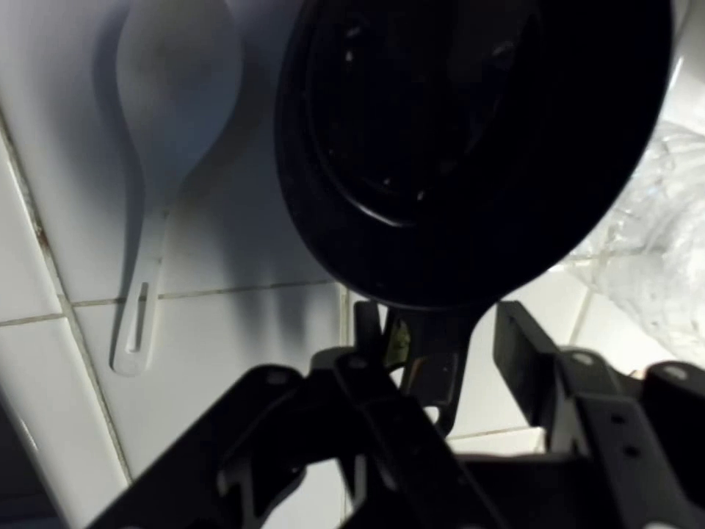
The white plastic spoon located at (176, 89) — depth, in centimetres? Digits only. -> 15.5
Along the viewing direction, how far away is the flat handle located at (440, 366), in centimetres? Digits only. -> 16.7
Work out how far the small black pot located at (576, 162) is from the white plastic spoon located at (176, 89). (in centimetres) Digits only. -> 11.3
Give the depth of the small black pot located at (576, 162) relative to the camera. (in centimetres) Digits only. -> 14.5
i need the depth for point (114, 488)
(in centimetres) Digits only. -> 25.7
